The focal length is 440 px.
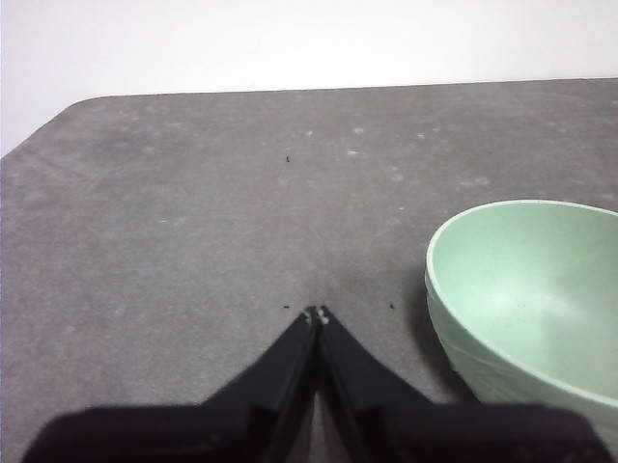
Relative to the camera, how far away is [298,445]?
99mm

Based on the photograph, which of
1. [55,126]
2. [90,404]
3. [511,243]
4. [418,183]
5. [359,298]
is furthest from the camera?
[55,126]

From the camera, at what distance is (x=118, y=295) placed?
0.317m

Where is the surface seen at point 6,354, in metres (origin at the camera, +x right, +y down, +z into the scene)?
(-0.193, 0.076, 0.273)

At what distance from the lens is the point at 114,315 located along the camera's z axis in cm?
30.0

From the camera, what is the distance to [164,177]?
47.6 centimetres

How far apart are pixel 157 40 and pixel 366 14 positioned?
33.1 centimetres

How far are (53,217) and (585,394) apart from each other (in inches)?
16.90

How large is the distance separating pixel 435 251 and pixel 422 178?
238 mm

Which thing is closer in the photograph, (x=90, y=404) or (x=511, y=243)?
(x=90, y=404)

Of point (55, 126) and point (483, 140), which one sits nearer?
point (483, 140)

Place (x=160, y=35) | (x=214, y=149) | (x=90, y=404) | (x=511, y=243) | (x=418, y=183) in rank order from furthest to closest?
(x=160, y=35), (x=214, y=149), (x=418, y=183), (x=511, y=243), (x=90, y=404)

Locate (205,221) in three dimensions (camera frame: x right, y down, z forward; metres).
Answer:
(-0.101, -0.010, 0.399)

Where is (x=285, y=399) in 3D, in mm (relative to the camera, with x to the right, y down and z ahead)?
(-6, 31, 81)

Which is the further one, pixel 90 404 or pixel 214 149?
pixel 214 149

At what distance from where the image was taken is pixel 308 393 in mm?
109

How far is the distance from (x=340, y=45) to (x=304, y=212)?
0.424 metres

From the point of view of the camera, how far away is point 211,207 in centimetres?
41.9

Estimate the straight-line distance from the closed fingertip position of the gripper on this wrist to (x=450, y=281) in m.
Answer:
0.150

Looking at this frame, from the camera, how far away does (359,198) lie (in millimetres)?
431

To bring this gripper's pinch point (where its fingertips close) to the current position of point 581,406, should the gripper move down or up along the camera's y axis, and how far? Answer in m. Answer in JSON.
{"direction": "down", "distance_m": 0.036}

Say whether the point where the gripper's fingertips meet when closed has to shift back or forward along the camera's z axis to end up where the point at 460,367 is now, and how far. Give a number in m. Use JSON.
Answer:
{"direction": "forward", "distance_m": 0.071}

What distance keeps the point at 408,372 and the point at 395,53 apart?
0.610 meters

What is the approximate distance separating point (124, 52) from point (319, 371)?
0.736 meters

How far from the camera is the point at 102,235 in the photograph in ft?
1.250

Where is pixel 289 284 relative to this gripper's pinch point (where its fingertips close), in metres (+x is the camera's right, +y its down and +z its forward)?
(-0.020, 0.012, 0.192)

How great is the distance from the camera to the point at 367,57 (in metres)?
0.730
